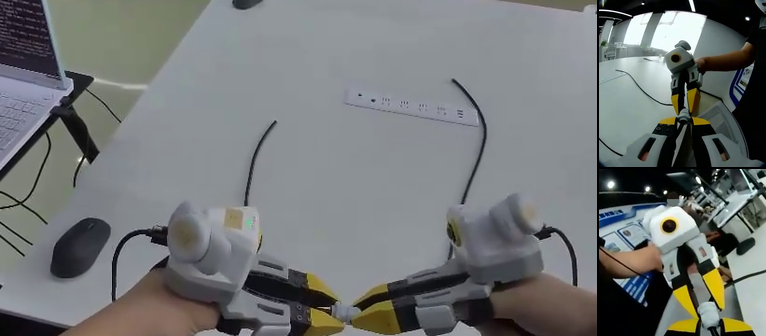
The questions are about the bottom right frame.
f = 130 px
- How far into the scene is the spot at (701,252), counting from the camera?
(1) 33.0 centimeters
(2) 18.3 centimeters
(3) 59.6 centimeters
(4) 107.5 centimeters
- 2
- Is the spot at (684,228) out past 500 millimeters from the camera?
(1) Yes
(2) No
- 2
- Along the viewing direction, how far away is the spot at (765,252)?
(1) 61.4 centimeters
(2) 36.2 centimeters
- 2
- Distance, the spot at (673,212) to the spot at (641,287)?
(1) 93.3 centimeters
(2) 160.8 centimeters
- 2
